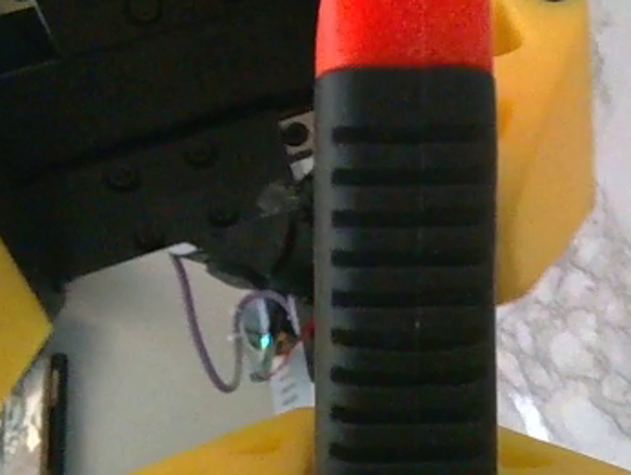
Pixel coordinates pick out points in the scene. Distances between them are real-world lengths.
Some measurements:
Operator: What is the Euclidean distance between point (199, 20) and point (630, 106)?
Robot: 0.429 meters.
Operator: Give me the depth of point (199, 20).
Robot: 0.134 meters.
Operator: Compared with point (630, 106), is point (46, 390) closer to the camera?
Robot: Nope.
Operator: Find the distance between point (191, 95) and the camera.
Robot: 0.142 meters.
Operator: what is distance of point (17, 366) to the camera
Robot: 0.117 meters.
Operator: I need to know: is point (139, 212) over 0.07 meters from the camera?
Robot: Yep.
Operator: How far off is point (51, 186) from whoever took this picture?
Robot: 0.144 meters.
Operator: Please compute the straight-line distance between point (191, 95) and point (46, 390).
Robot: 0.732 meters.
